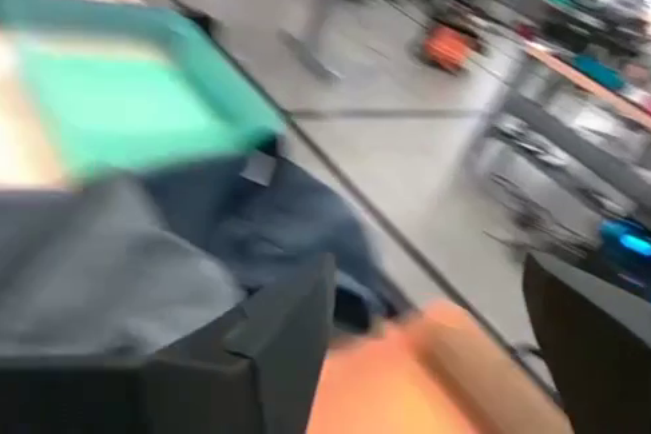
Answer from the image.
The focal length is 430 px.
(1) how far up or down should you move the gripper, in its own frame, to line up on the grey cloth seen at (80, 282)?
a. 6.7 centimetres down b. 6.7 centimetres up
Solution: a
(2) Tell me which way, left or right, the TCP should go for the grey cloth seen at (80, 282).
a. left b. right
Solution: a
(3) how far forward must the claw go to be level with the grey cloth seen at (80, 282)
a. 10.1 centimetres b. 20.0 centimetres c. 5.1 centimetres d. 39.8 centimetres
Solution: a
